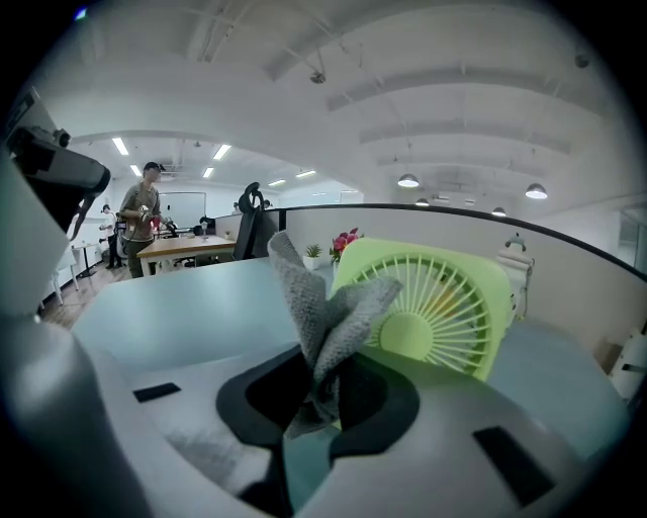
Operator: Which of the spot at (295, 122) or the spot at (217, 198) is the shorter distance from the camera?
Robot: spot at (295, 122)
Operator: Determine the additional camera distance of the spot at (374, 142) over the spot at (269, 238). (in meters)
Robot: 2.42
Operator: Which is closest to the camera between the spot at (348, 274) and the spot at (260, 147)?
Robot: spot at (348, 274)
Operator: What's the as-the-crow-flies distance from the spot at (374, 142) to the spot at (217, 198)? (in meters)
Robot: 4.97
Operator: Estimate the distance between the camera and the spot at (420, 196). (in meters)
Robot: 4.82
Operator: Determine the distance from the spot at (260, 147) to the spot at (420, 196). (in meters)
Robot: 5.41
